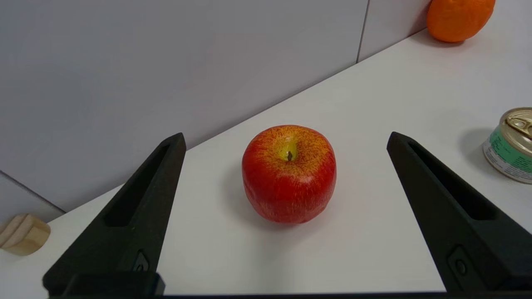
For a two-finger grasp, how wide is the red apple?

About 0.07 metres, judging by the image.

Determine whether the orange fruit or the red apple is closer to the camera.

The red apple is the nearer one.

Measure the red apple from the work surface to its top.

Its top is 0.07 metres up.

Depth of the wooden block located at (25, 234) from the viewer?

About 0.24 metres from the camera.

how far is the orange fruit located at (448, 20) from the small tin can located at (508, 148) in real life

I'd say 0.22 metres.

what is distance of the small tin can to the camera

I'd estimate 0.24 metres.

